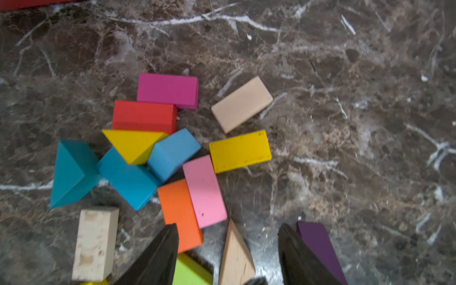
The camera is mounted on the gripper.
distance from camera to the bare wood block at (97, 230)?

15.1 cm, roughly.

How much should the claw move across and up or down to aim at the smooth bare-wood block at (239, 106)?

Jog 1.4 cm to the right and 4.5 cm up.

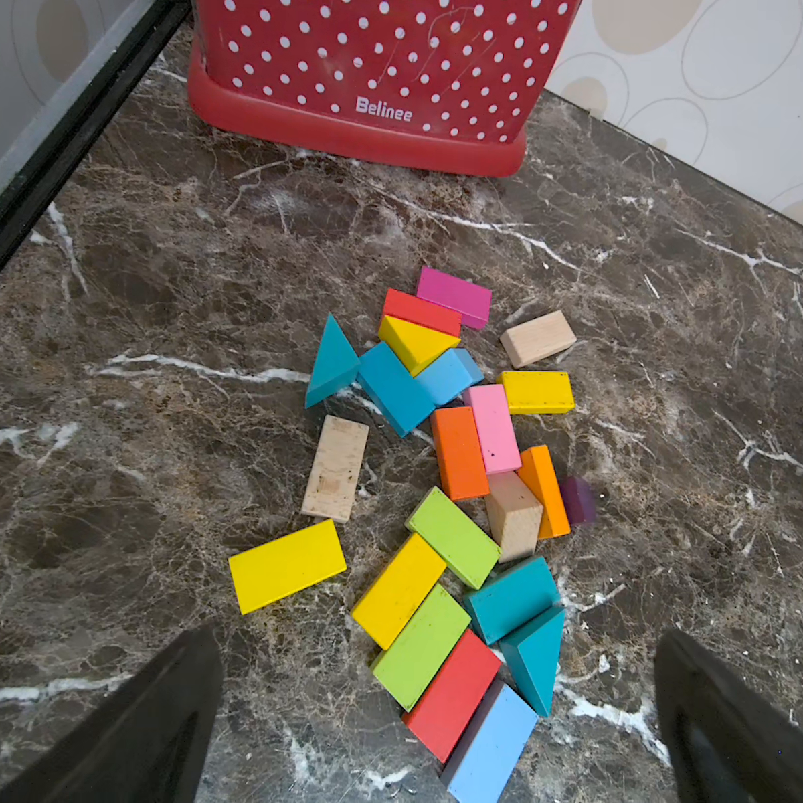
distance from camera to the light-blue block at (492, 743)?

26.1 cm, roughly.

How much should the claw move across and up or down to aim at the light-blue block at (492, 743)?

Jog 3.6 cm to the right and 19.6 cm down.

